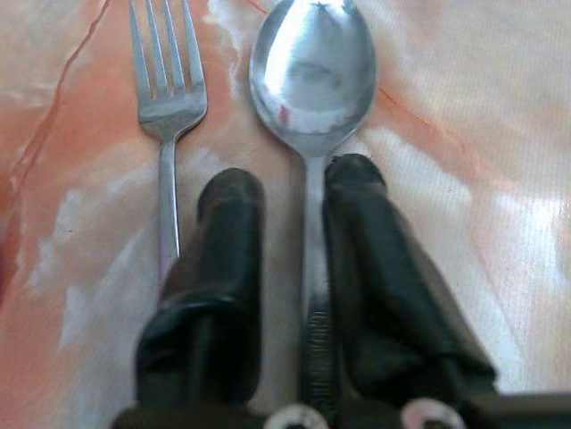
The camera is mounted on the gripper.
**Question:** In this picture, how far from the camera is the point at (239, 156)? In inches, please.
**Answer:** 4.5

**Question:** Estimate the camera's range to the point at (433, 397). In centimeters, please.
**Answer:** 10.3

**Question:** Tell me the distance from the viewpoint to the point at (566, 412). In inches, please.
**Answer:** 3.5

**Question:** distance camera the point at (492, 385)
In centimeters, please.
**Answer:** 10.5

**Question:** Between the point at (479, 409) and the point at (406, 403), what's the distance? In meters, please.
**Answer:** 0.027

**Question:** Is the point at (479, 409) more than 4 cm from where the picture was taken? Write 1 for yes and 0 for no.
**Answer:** 1

